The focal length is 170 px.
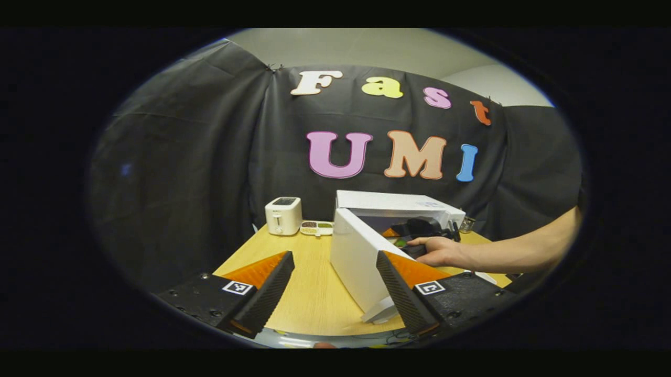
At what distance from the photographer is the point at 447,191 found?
83.7cm

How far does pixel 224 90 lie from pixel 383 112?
78.5 centimetres

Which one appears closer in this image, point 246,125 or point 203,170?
point 203,170

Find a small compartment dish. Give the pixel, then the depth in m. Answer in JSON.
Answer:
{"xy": [316, 227], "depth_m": 0.791}

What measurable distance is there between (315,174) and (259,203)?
35.6cm

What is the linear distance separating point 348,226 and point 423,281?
0.268m

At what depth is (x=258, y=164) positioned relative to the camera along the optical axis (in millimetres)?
772

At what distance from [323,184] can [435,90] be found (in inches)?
36.90

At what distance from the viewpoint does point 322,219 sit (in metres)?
0.860

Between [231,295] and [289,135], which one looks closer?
[231,295]

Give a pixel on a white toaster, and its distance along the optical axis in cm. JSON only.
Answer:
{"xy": [283, 215], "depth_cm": 65.4}

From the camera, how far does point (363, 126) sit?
757 millimetres

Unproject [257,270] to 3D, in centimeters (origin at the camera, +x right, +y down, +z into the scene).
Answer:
(-5.9, 6.8, 10.2)

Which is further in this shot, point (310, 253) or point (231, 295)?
point (310, 253)

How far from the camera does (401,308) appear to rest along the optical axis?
79 millimetres

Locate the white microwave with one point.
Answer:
(398, 201)

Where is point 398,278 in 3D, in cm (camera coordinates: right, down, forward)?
(4.5, 7.2, 10.0)

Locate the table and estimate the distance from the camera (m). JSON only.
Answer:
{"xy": [309, 293], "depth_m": 0.359}

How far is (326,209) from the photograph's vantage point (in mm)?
848

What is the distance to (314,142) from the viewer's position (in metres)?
0.767

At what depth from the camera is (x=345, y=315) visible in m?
0.282
